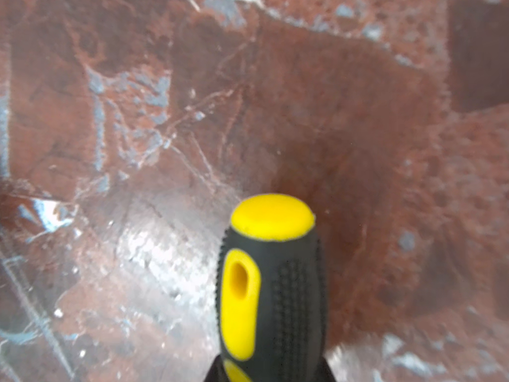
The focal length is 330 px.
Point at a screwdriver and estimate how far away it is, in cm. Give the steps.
Location: (269, 283)
Endpoints: (219, 332), (325, 332)
Apparent size = 325 − 219 = 106 px
Actual size ≈ 2.3 cm
Distance from the camera = focal length × actual size / apparent size = 330 × 2.3 / 106 = 7.2 cm
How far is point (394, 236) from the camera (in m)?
0.089
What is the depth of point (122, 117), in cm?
9.2
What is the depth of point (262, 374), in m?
0.070
